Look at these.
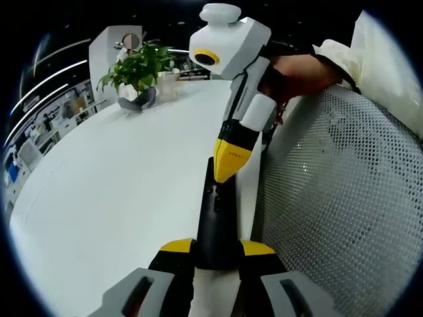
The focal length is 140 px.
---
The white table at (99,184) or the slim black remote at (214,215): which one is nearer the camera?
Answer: the slim black remote
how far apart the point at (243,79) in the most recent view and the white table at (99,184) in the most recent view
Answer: 27.0 centimetres
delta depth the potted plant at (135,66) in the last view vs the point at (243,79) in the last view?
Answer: 25.4 centimetres
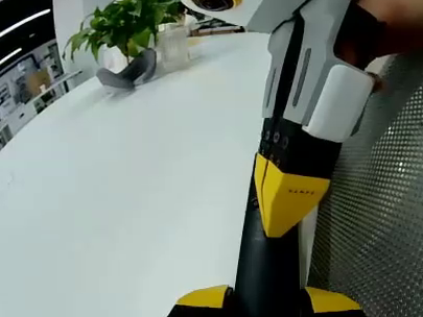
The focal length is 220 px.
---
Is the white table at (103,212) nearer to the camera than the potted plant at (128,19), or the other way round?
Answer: the white table
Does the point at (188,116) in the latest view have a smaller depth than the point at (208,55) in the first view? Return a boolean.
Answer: false
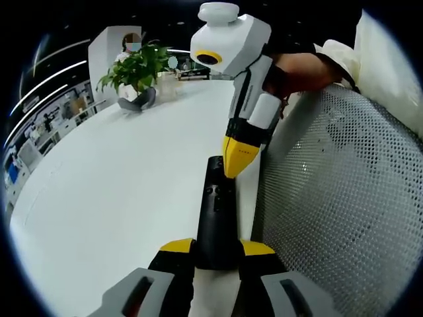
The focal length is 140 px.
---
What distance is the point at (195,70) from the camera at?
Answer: 136.0 centimetres
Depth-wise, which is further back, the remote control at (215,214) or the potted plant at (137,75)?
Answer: the potted plant
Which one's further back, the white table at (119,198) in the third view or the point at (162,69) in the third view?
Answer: the point at (162,69) in the third view
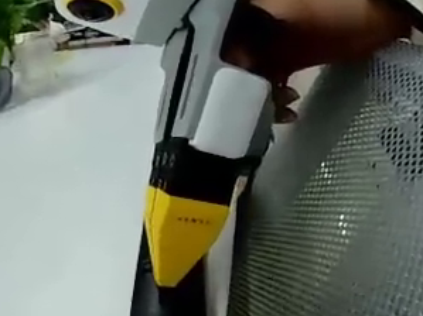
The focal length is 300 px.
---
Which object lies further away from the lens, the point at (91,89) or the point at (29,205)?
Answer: the point at (91,89)
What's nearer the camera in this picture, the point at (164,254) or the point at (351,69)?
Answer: the point at (164,254)
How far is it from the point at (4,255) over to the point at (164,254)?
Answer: 13.3 centimetres
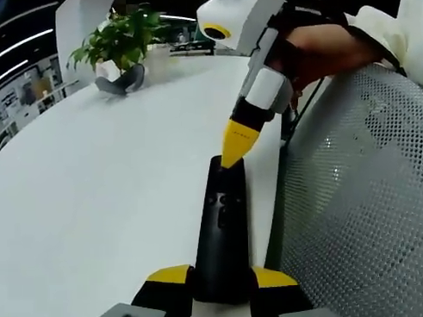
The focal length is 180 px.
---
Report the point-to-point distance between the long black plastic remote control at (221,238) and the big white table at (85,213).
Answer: 15.7 centimetres
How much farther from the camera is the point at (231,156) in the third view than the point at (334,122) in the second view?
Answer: 5.5 centimetres
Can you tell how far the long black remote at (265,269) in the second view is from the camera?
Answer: 10.8 centimetres
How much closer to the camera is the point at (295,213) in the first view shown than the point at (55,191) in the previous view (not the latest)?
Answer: 11.8 centimetres
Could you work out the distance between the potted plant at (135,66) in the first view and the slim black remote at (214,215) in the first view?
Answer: 63.4 centimetres
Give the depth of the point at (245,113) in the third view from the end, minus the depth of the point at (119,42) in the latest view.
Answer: -35.1 centimetres
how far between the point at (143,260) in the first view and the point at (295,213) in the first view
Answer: 15.9 centimetres
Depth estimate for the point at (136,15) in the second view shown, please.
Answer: 47.9 centimetres
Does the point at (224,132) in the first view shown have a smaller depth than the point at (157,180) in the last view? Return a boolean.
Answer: true
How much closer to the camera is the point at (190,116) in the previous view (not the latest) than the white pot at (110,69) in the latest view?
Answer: 42.7 centimetres
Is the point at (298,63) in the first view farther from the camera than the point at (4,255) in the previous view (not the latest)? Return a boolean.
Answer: false
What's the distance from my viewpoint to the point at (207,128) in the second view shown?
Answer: 29.0 centimetres
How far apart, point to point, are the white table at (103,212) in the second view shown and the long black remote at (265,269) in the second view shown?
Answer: 17.2 centimetres
